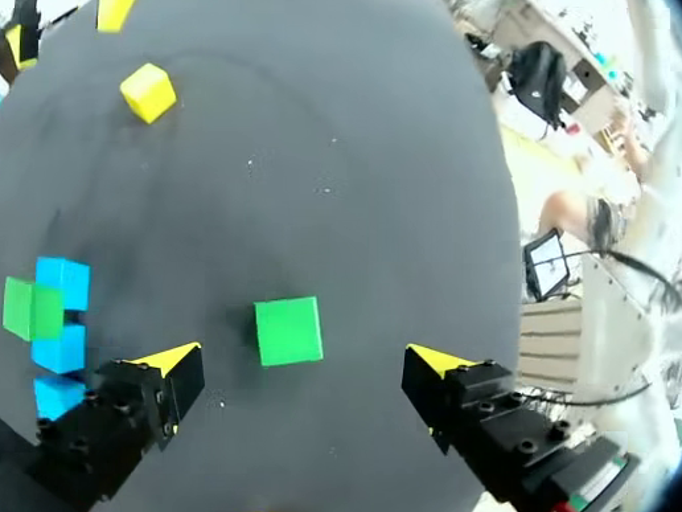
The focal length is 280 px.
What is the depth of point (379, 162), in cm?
18.7
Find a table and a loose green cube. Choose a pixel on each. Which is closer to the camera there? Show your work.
Table: pixel (395, 162), depth ≈ 18.8 cm
Loose green cube: pixel (290, 330), depth ≈ 12.6 cm
Depths: 12.6 < 18.8
Closer to the camera: loose green cube
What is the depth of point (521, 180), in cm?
108.1
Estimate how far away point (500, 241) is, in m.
0.18
